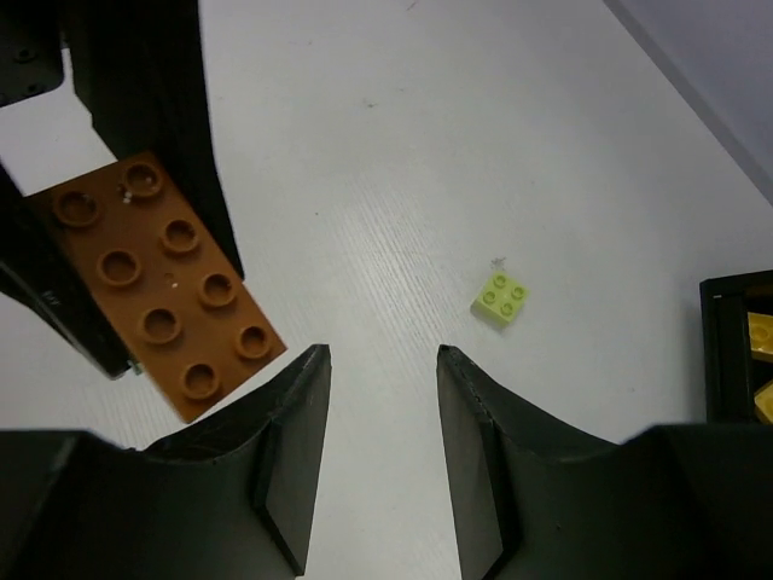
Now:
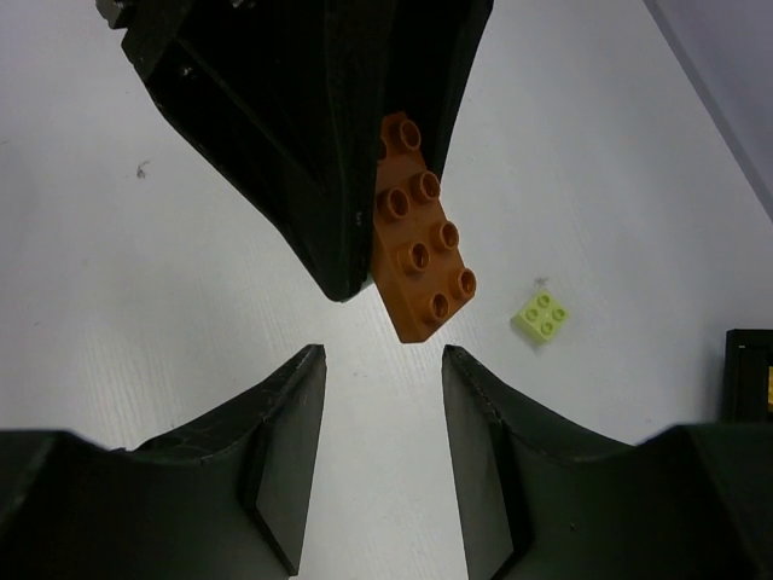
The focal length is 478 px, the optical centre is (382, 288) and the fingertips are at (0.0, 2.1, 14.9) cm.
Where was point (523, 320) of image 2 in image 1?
[481, 305]
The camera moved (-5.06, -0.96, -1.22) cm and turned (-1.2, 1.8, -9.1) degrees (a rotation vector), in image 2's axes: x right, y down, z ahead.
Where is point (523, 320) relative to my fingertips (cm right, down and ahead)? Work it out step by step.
In image 1: (481, 305)
Lens distortion: small
With the camera's turn undone = (481, 305) rotated by (1.2, -1.8, 9.1) degrees = (462, 309)
Shift in x = 462 - 523 = -61 px
Pixels from centre = 462 - 382 = 80 px
Depth = (focal length * move right - pixels from centre * move ahead) / shift = (478 * (-5.06) - 80 * (-1.22)) / (-61) = (-2418.68 - (-97.6)) / (-61) = -2321.08 / (-61) = 38.1 cm
Right of the camera = (x - centre x) * depth / focal length = (523 - 382) * 38.1 / 478 = 11.2 cm
Down from the camera = (y - centre y) * depth / focal length = (320 - 288) * 38.1 / 478 = 2.6 cm
From the fingertips = (right, down, depth) - fingertips = (11.2, 2.6, 38.1) - (0.0, 2.1, 14.9) = (11.2, 0.5, 23.2) cm
Between the fingers? no
